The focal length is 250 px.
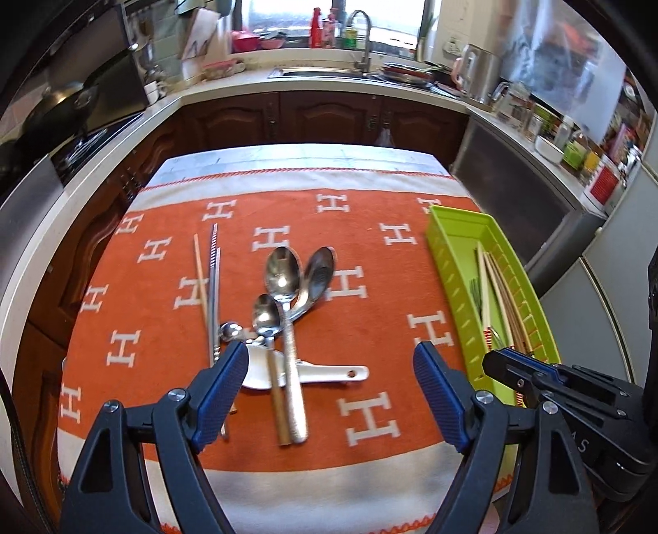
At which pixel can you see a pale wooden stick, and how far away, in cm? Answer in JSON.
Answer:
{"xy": [200, 275], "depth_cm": 27.3}

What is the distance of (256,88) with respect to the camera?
63.4 cm

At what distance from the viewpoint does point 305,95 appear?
2.251 ft

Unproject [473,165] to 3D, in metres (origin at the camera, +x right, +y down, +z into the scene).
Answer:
(0.565, -0.439, 0.792)

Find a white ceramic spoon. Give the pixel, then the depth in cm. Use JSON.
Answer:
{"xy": [329, 373], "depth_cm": 21.1}

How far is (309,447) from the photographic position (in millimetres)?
178

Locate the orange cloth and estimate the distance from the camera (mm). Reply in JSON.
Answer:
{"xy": [370, 311], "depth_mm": 265}

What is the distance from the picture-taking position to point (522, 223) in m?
0.60

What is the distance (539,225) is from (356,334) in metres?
0.68

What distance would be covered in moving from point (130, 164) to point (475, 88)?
1.25m

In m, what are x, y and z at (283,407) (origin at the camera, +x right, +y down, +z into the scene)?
(-0.036, 0.106, 0.188)

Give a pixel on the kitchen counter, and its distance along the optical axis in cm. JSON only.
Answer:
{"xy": [255, 82], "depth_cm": 62.0}

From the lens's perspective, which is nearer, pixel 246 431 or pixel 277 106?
pixel 246 431

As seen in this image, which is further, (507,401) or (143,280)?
(143,280)

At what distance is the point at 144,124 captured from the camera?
42.1 cm

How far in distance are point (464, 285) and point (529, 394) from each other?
0.511ft

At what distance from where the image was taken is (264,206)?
1.179 ft

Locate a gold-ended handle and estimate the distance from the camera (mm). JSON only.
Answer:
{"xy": [279, 410], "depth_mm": 184}

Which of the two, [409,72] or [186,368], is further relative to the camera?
[409,72]

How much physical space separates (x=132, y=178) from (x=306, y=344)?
0.58 meters

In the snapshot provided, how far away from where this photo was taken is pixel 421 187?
43.1 centimetres

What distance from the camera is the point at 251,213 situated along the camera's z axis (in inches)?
13.74
